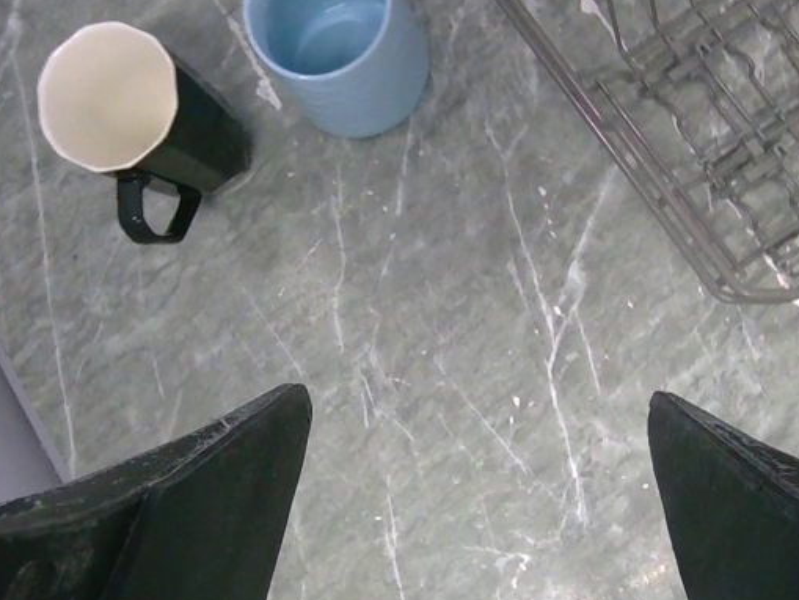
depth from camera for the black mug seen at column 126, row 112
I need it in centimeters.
38.2

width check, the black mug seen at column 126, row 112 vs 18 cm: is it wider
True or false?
False.

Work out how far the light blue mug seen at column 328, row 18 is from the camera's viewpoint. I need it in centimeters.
43.2

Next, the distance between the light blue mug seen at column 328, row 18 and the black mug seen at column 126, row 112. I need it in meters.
0.151

